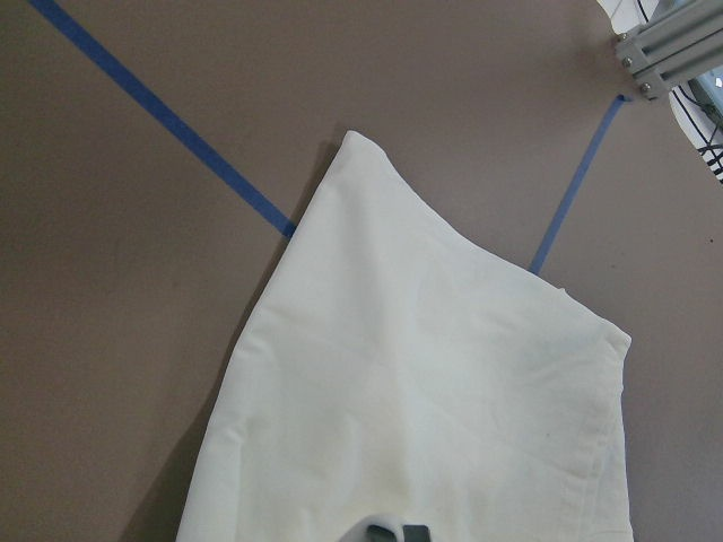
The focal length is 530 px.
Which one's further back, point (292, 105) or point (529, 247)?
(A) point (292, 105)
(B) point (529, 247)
(B) point (529, 247)
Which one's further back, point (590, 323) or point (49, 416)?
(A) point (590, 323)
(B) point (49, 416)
(A) point (590, 323)
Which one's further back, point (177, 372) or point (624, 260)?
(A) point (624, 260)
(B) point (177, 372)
(A) point (624, 260)
